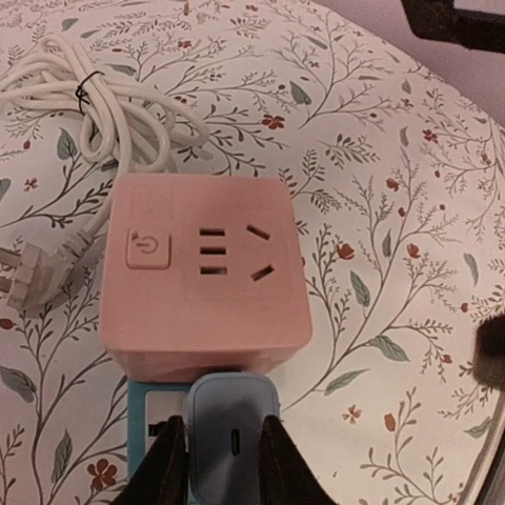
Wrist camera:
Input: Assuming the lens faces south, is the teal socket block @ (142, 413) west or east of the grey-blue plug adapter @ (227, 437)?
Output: east
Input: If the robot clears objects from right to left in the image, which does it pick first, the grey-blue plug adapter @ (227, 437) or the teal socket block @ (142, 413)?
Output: the grey-blue plug adapter
